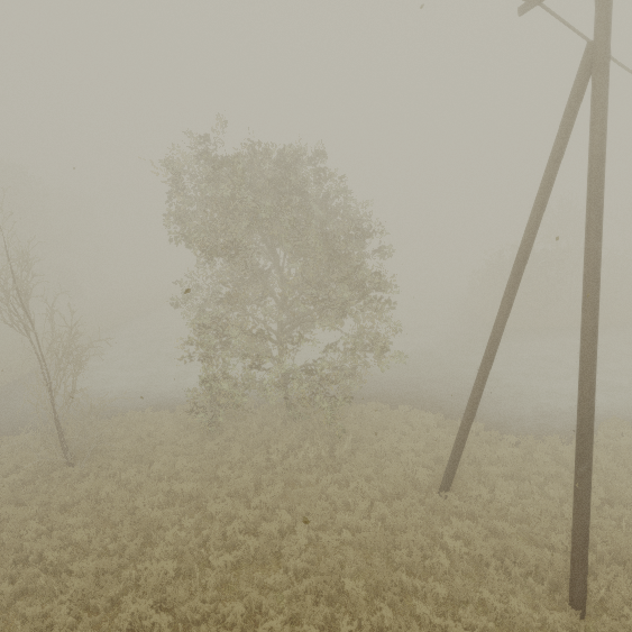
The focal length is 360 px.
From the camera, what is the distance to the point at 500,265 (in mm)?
33359

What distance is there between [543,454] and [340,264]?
9369 millimetres

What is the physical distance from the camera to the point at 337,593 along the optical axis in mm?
7897

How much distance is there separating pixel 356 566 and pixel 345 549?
692 millimetres

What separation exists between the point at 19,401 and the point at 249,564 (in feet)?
60.2

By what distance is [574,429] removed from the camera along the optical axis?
14.5 m

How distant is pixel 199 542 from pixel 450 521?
694 cm

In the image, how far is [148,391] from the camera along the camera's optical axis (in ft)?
66.1

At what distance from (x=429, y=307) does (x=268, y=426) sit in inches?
1120

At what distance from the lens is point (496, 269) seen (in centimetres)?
3253

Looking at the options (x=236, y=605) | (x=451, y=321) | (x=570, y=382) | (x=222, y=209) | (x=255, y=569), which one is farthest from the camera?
(x=451, y=321)

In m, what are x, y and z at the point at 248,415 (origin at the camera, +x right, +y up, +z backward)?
(-2.99, -4.43, -15.69)

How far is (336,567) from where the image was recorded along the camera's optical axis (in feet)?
27.1

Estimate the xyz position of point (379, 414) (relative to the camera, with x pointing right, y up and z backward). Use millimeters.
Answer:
(2723, -4254, -15452)

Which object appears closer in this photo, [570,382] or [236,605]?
[236,605]

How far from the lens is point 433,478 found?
11.1m

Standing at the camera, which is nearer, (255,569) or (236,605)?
(236,605)

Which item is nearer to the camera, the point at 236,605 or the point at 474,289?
the point at 236,605

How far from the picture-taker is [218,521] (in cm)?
959

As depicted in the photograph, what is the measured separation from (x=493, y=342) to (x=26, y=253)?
47.6 feet

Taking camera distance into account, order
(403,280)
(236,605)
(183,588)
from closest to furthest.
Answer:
(236,605), (183,588), (403,280)
